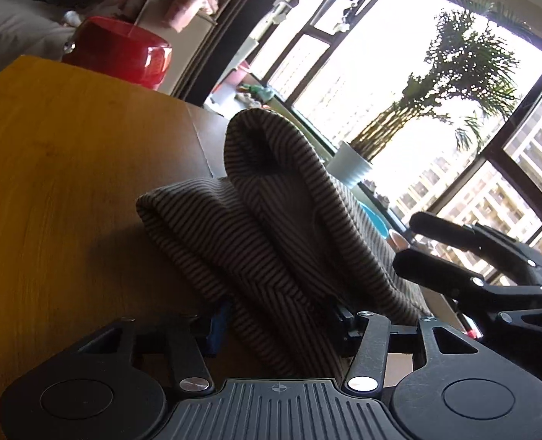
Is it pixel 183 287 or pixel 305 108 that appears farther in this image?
pixel 305 108

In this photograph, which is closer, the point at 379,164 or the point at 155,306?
the point at 155,306

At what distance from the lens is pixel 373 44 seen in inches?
92.51

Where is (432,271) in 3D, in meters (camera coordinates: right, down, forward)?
(0.082, 0.026, 0.128)

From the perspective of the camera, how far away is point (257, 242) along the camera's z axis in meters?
0.147

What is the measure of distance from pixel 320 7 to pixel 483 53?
7.430 ft

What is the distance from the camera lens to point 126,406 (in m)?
0.049

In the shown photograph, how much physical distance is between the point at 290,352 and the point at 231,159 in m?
0.109

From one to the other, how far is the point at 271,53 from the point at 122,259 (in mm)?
4041

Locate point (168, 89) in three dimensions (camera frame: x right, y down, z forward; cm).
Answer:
(-33.6, -42.8, 82.3)

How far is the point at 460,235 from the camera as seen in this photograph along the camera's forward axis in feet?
0.598

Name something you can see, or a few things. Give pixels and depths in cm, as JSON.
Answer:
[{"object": "potted palm", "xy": [464, 79], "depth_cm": 150.4}]

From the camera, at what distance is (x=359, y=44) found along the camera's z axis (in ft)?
8.102

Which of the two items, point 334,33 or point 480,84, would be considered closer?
point 480,84

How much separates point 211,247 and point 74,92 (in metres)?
0.250

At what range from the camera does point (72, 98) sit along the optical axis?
221 mm

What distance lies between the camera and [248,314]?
146 mm

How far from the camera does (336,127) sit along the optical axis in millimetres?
2661
